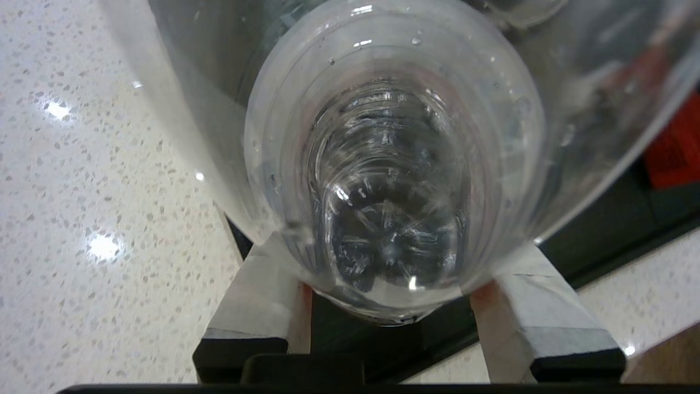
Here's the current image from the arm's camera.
[request] How far back from the lens is point (172, 370)?
(A) 17.7 cm
(B) 11.2 cm
[reply] (A) 17.7 cm
[request] How far is it from point (626, 287) over to point (101, 262)?
(A) 55.8 cm
(B) 27.5 cm
[reply] (B) 27.5 cm
[request] distance from camera to point (587, 277)?
(A) 11.0 cm
(B) 18.1 cm
[reply] (B) 18.1 cm
[request] What's the z-distance of point (101, 262) from the camera?
(A) 5.8 cm
(B) 18.5 cm
(C) 10.4 cm
[reply] (B) 18.5 cm
[request] What's the camera depth reading for point (175, 306)?
(A) 38.2 cm
(B) 18.1 cm
(C) 55.5 cm
(D) 26.3 cm
[reply] (B) 18.1 cm
[request] how far away is point (172, 370) from point (587, 277)
(A) 13.6 cm
(B) 21.6 cm
(C) 8.6 cm
(D) 5.4 cm
[reply] (B) 21.6 cm
[request] Find the distance between point (37, 208) and point (80, 100).
(A) 41.7 cm
(B) 6.4 cm
(C) 11.9 cm
(D) 22.3 cm
[reply] (B) 6.4 cm
[request] Estimate how far from the lens point (80, 100) is.
(A) 19.9 cm
(B) 34.1 cm
[reply] (A) 19.9 cm
